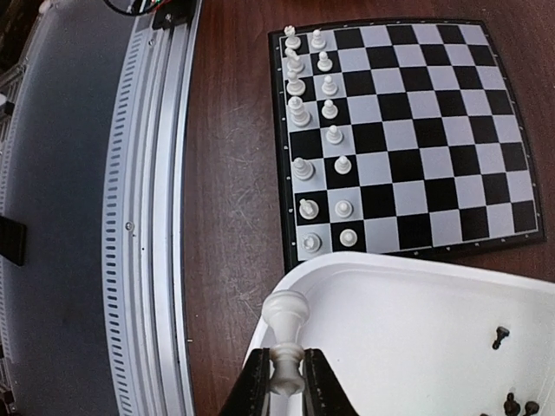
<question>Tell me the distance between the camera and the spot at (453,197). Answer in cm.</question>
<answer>By my estimate, the spot at (453,197) is 24.9 cm from the camera.</answer>
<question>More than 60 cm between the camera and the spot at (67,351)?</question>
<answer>no</answer>
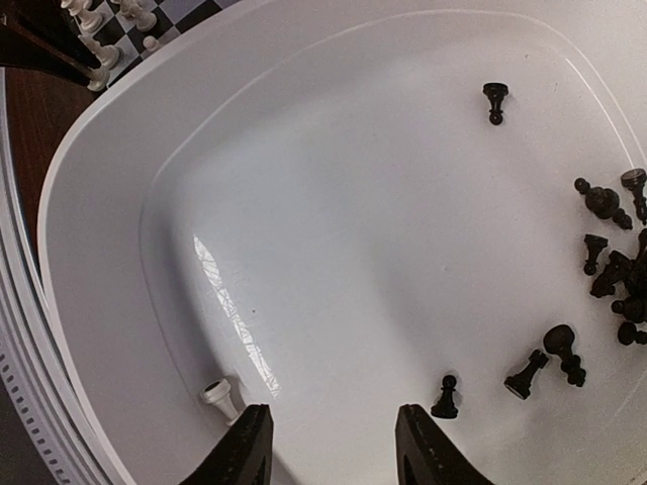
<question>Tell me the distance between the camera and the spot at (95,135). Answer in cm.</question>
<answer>By my estimate, the spot at (95,135) is 12.8 cm from the camera.</answer>
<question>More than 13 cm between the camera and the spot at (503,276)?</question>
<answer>yes</answer>
